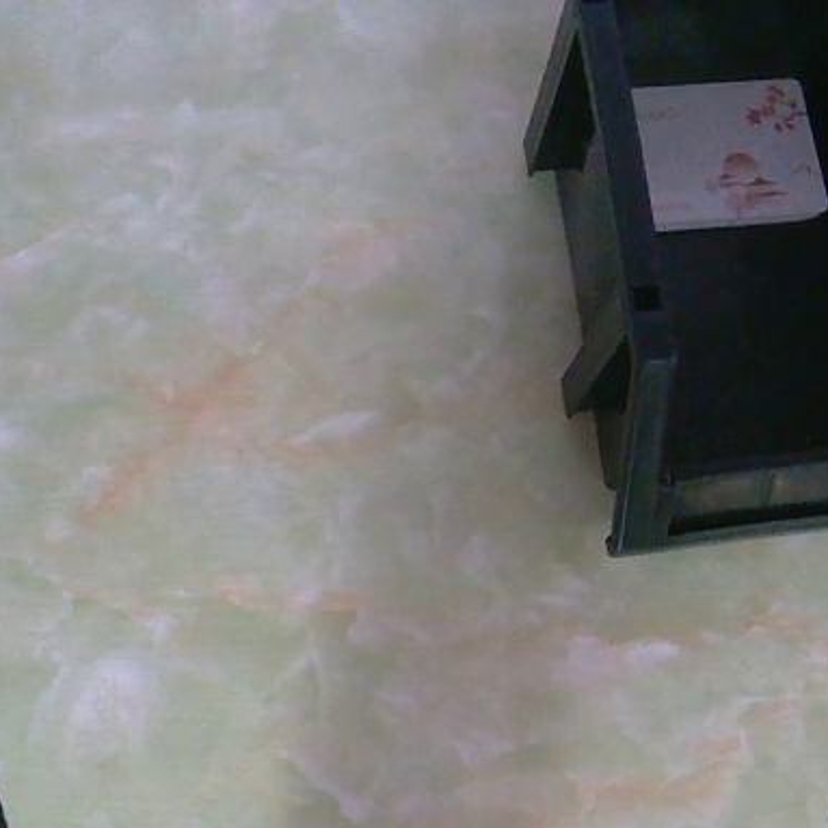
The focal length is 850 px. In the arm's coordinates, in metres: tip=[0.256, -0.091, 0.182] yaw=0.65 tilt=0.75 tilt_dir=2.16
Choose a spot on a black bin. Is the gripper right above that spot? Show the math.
Black bin: at (796, 325)
Spot straight below the gripper: (388, 749)
Gap right in the image ≈ 0.137 m
Gap up in the image ≈ 0.142 m
Image right, in the arm's axes = (cos(yaw), sin(yaw)) = (cos(0.65), sin(0.65)) = (0.796, 0.605)
Image up, in the arm's axes = (-sin(yaw), cos(yaw)) = (-0.605, 0.796)
Move = gap right × image right + gap up × image up = 0.137 × (0.796, 0.605) + 0.142 × (-0.605, 0.796) = (0.023, 0.196) m
Goal = tip + move = (0.256, -0.091) + (0.023, 0.196) = (0.279, 0.105) m
Distance to move = √(0.023² + 0.196²) = 0.197 m
Lined up (within 0.02 m)? 0.197 ≥ 0.02, so no
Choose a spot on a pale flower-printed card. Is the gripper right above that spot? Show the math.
Pale flower-printed card: at (731, 156)
Spot straight below the gripper: (388, 749)
Gap right in the image ≈ 0.117 m
Gap up in the image ≈ 0.205 m
Image right, in the arm's axes = (cos(yaw), sin(yaw)) = (cos(0.65), sin(0.65)) = (0.796, 0.605)
Image up, in the arm's axes = (-sin(yaw), cos(yaw)) = (-0.605, 0.796)
Move = gap right × image right + gap up × image up = 0.117 × (0.796, 0.605) + 0.205 × (-0.605, 0.796) = (-0.031, 0.234) m
Goal = tip + move = (0.256, -0.091) + (-0.031, 0.234) = (0.225, 0.143) m
Distance to move = √((-0.031)² + 0.234²) = 0.236 m
Lined up (within 0.02 m)? 0.236 ≥ 0.02, so no
